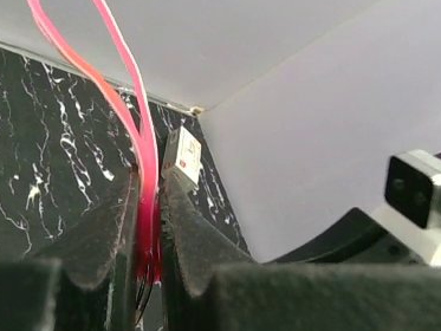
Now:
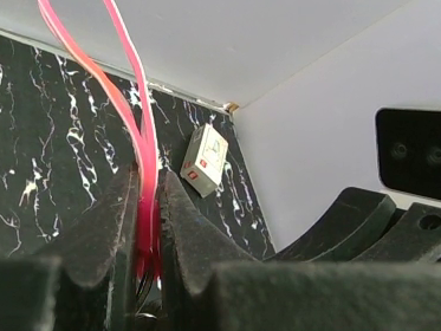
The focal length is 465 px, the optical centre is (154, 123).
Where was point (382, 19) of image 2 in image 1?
[335, 28]
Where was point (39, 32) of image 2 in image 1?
[26, 41]
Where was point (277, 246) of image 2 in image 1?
[247, 238]
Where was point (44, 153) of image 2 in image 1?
[42, 158]
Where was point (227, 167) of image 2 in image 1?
[200, 167]
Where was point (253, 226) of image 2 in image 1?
[226, 221]
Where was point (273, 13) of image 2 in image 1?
[241, 23]
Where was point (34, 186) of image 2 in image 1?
[37, 190]
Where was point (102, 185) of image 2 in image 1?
[96, 187]
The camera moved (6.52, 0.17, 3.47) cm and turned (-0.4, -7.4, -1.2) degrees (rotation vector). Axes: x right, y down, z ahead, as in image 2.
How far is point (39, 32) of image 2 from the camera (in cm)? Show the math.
Match in image 1: (26, 41)
Lens distortion: small
Without the rotation = (26, 41) rotated by (0.4, 7.4, 1.2) degrees = (90, 38)
Disparity in x = 90 - 39 = 51 px
Pixels from centre = 90 - 154 = -64 px
Depth = (focal length * move right - pixels from centre * move ahead) / disparity = (465 * 6.52 - (-64) * 3.47) / 51 = (3031.8 - (-222.08)) / 51 = 3253.88 / 51 = 63.8 cm
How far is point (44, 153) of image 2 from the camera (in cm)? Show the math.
Match in image 1: (42, 158)
Lens distortion: small
Without the rotation = (42, 158) rotated by (0.4, 7.4, 1.2) degrees = (103, 152)
Disparity in x = 103 - 44 = 59 px
Pixels from centre = 103 - 154 = -51 px
Depth = (focal length * move right - pixels from centre * move ahead) / disparity = (465 * 6.52 - (-51) * 3.47) / 59 = (3031.8 - (-176.97)) / 59 = 3208.77 / 59 = 54.4 cm
